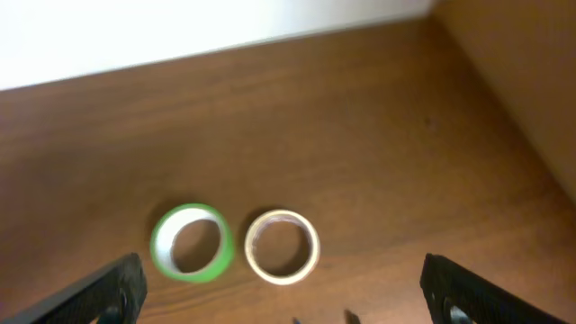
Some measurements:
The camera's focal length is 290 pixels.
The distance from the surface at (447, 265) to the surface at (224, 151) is 40.0 cm.
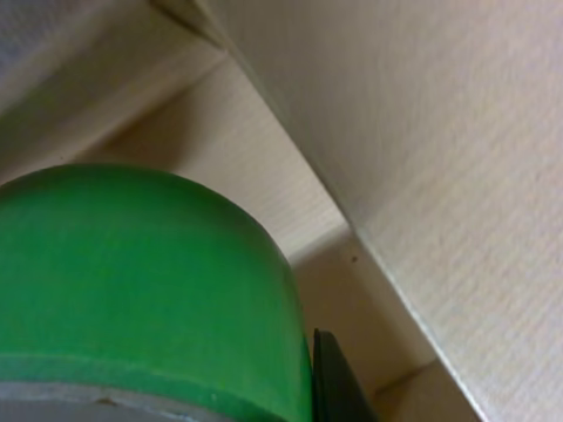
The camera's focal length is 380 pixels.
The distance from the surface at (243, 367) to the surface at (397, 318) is 14.9 cm.
